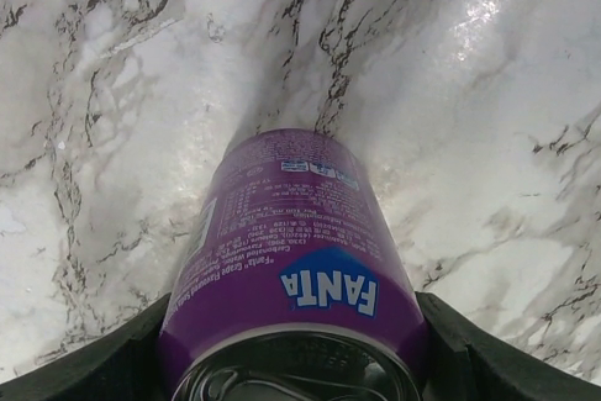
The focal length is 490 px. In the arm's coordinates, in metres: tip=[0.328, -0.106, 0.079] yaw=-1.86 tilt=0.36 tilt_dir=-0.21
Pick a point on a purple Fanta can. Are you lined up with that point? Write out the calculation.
Purple Fanta can: at (294, 334)
Where the gripper would land: (300, 301)
Offset right in the image ≈ 0.001 m
Offset up in the image ≈ 0.027 m (as if seen from straight overhead; perspective puts the point's pixel below the landing spot)
Image right, in the arm's axes = (cos(yaw), sin(yaw)) = (cos(-1.86), sin(-1.86)) = (-0.285, -0.958)
Image up, in the arm's axes = (-sin(yaw), cos(yaw)) = (0.958, -0.285)
Move = offset right · image right + offset up · image up = 0.001 · (-0.285, -0.958) + 0.027 · (0.958, -0.285) = (0.026, -0.009) m
Goal = tip + move = (0.328, -0.106) + (0.026, -0.009) = (0.354, -0.115) m
Length of the move = √(0.026² + (-0.009)²) = 0.028 m
Lined up (within 0.02 m)? 0.028 ≥ 0.02, so no
